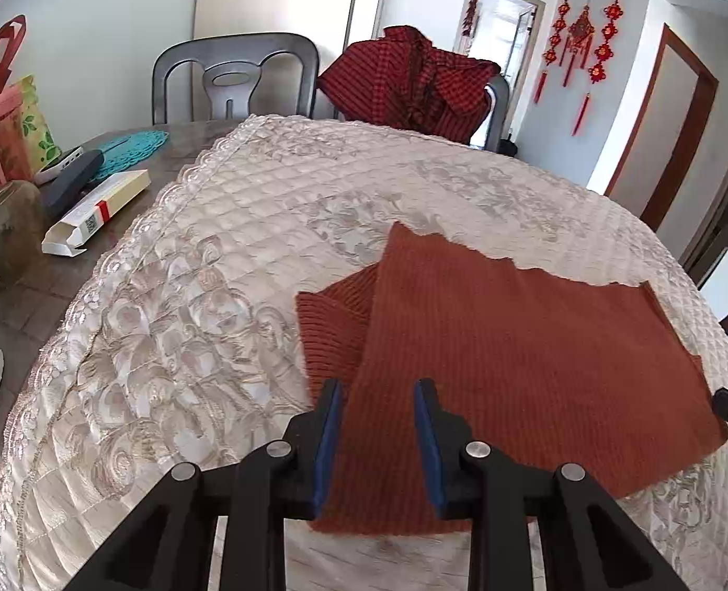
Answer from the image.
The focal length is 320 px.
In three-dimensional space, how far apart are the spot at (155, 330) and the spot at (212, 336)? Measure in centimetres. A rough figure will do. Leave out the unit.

4

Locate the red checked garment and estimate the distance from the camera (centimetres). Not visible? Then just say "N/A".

(417, 80), 61 centimetres

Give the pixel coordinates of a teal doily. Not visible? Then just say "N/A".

(129, 148)

